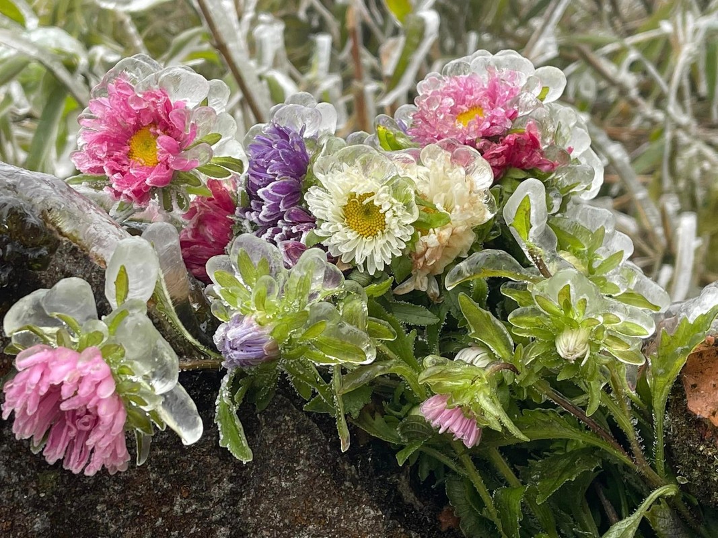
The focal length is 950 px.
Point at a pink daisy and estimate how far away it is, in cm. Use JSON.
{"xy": [134, 139], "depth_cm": 33.3}
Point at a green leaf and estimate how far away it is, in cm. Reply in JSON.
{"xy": [556, 430], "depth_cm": 32.5}
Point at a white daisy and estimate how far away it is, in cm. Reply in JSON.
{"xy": [451, 196], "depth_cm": 32.9}
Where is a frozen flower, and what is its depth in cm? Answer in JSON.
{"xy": [284, 172], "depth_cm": 33.5}
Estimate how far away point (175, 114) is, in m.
0.326
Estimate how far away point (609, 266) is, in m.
0.324
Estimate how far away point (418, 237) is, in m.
0.326
